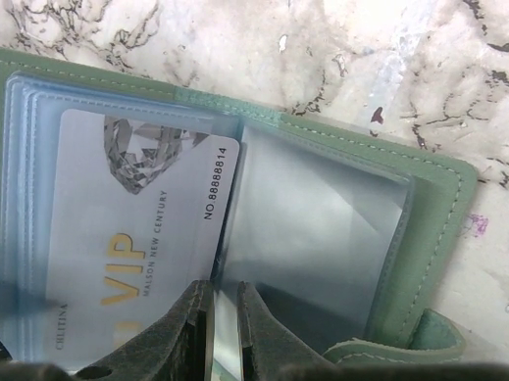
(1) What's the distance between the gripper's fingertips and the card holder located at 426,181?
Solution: 7.4cm
